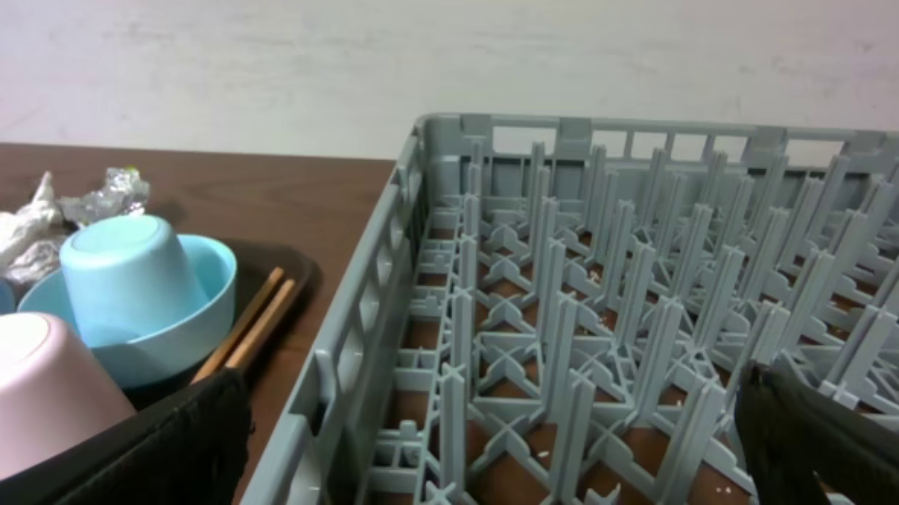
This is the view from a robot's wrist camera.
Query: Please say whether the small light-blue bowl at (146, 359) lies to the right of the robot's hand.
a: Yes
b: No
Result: b
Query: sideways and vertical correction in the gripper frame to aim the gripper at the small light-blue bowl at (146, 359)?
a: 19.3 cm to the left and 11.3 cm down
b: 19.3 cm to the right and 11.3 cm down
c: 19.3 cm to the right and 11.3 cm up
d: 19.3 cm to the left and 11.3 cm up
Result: a
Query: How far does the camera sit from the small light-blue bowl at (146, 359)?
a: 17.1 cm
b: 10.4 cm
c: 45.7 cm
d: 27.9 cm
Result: d
